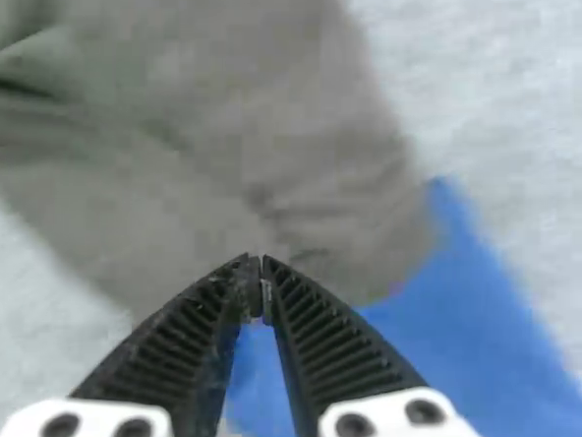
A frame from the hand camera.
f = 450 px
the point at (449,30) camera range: 17.5 centimetres
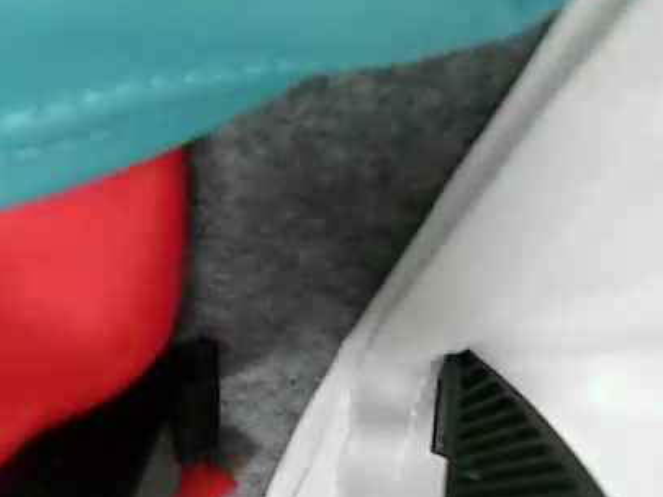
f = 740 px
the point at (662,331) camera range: 11.2 centimetres
